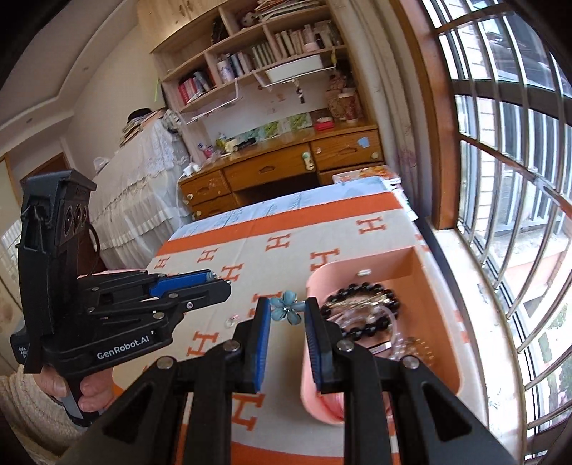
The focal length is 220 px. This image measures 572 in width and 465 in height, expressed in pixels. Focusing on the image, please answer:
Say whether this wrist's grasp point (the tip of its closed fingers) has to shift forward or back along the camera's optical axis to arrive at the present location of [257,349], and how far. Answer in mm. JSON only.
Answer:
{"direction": "back", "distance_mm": 51}

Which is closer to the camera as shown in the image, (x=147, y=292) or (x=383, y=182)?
(x=147, y=292)

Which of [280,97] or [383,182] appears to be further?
[280,97]

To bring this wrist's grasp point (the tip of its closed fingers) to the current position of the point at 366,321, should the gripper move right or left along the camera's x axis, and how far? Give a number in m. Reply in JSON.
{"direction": "right", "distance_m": 0.079}

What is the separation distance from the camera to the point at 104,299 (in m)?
0.125

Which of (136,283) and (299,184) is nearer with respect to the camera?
(136,283)

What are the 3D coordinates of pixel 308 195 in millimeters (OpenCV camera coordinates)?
(56, -130, 550)

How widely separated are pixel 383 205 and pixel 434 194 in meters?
0.545

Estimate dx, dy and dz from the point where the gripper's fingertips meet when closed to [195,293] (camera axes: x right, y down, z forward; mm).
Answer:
(-65, -4, 12)

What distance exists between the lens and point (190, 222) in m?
1.403

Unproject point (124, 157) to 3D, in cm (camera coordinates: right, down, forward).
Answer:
(-131.1, -71.8, 129.7)

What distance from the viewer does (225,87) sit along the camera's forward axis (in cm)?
103.1

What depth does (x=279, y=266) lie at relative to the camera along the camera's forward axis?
359 mm

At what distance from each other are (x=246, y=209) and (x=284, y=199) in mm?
117

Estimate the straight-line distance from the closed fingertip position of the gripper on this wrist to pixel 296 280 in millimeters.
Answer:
192

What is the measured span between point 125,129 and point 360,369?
2022mm

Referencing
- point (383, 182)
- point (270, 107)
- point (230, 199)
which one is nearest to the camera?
point (383, 182)

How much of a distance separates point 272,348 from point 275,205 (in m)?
0.401

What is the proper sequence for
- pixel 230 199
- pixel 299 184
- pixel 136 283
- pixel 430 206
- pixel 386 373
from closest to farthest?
pixel 386 373 → pixel 136 283 → pixel 430 206 → pixel 299 184 → pixel 230 199

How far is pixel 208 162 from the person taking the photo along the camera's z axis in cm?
132.1

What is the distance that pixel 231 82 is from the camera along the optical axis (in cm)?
99.7

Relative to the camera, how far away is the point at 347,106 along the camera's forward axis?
959 mm

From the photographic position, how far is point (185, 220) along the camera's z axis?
4.516ft

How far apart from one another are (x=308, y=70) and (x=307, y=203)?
0.912 meters

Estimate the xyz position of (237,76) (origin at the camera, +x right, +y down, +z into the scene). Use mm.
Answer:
(-316, -1099, 1072)

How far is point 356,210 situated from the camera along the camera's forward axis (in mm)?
417

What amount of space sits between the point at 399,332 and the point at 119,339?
238 millimetres
